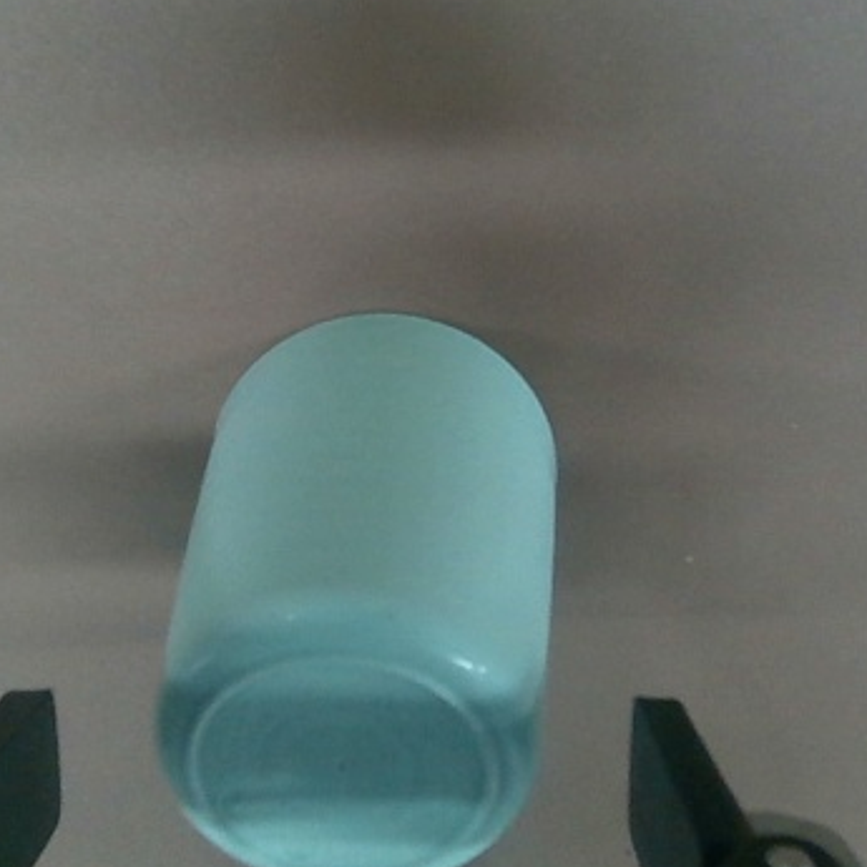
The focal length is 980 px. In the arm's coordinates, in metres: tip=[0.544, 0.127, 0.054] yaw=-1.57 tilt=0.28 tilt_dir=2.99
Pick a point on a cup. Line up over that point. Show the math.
Cup: at (365, 591)
Going straight down, the gripper lands at: (354, 719)
Error right in the picture ≈ 0.005 m
Error up in the picture ≈ 0.040 m
Picture right, in the arm's axes = (cos(yaw), sin(yaw)) = (cos(-1.57), sin(-1.57)) = (0.001, -1.000)
Picture up, in the arm's axes = (-sin(yaw), cos(yaw)) = (1.000, 0.001)
Move = error right × picture right + error up × picture up = 0.005 × (0.001, -1.000) + 0.040 × (1.000, 0.001) = (0.040, -0.005) m
Goal = tip + move = (0.544, 0.127) + (0.040, -0.005) = (0.584, 0.122) m
Distance to move = √(0.040² + (-0.005)²) = 0.040 m
Lined up before moving (within 0.02 m)? 0.040 ≥ 0.02, so no
